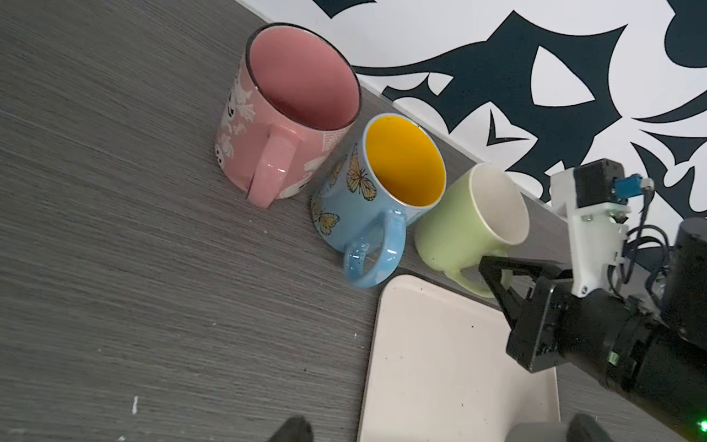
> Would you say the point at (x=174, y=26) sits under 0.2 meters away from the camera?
No
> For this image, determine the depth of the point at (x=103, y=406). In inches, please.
10.7 inches
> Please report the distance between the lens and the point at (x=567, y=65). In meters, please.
0.439 meters
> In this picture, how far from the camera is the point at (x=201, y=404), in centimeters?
29.0 centimeters
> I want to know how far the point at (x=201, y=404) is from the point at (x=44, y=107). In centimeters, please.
23.0 centimeters
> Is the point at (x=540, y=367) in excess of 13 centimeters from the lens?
Yes
